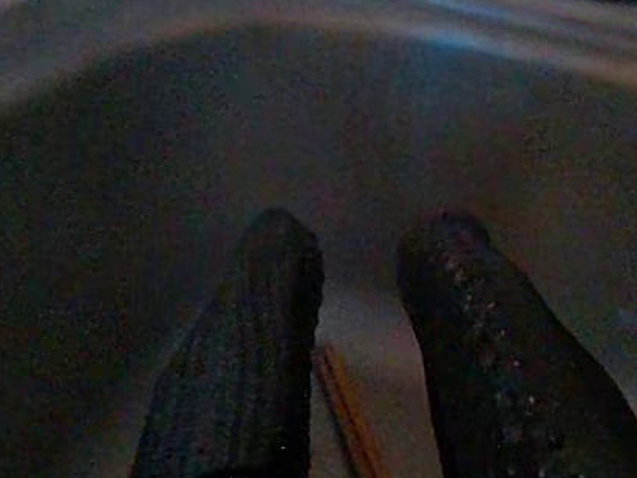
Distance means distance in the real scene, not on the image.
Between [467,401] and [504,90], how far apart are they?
0.198 metres

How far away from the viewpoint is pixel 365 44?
9.51 inches

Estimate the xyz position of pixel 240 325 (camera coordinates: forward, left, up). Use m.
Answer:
(0.070, 0.009, -0.009)

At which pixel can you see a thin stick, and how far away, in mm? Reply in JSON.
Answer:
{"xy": [364, 458], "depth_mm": 293}

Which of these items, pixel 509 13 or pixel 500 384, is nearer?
pixel 500 384

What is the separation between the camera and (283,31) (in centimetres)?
23.7

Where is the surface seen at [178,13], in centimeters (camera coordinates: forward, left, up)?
(22.0, 5.0, 8.1)

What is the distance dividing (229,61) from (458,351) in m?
0.174

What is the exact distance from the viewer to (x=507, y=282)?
77 mm

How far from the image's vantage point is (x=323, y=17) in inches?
9.71

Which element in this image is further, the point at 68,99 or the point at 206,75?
the point at 206,75

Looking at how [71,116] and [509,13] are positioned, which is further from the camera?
[509,13]

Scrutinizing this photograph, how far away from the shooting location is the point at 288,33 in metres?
0.238

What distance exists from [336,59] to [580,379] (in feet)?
0.640

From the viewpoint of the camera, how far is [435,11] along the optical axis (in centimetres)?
25.7

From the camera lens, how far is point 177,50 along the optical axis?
0.681 ft

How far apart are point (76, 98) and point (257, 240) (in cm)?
10.6

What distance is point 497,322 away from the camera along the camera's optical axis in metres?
0.070
